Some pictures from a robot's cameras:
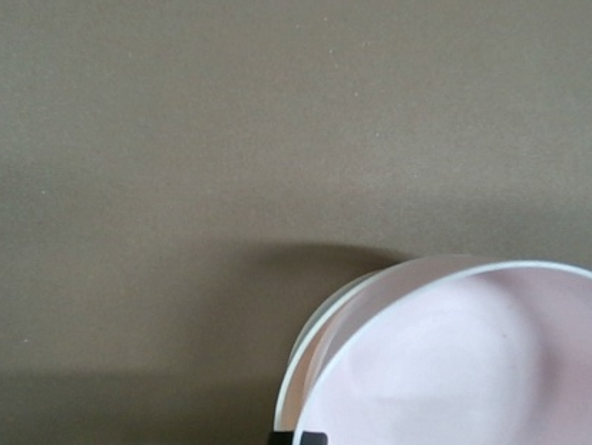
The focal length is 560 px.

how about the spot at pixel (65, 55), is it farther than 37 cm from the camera No
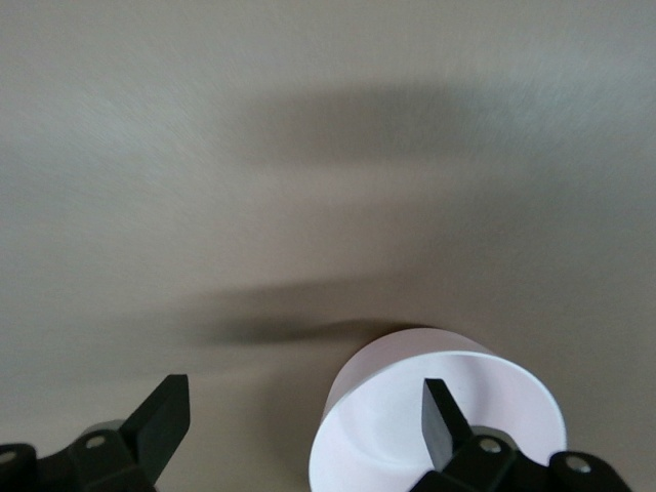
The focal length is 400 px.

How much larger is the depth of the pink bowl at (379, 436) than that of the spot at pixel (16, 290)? 3.8 cm
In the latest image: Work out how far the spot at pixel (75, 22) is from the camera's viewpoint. 16.1 cm
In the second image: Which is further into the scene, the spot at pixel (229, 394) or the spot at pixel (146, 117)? The spot at pixel (229, 394)
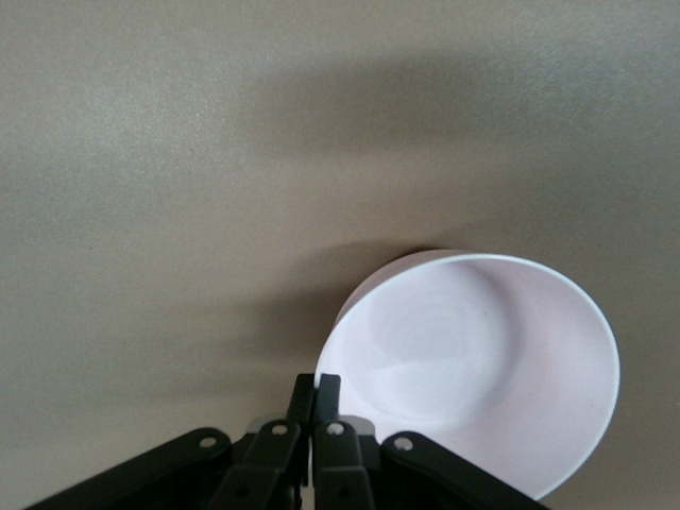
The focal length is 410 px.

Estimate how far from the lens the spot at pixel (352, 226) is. 17.4 cm
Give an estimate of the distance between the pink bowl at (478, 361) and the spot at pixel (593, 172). 9.8 cm
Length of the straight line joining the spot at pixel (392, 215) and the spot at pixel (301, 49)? 7.3 cm
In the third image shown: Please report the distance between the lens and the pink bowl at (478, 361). 19.7 cm
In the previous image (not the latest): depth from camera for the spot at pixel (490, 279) 20.7 cm
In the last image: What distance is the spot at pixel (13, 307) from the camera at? 17.9 cm
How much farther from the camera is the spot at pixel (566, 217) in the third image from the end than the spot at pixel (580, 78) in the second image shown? 5.2 cm
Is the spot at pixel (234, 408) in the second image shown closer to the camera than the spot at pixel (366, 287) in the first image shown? No
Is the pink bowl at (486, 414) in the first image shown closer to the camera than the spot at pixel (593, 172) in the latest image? No
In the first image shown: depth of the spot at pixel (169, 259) 20.7 cm
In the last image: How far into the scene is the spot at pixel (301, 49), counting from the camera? 15.1 cm
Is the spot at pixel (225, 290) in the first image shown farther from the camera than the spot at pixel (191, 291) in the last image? Yes
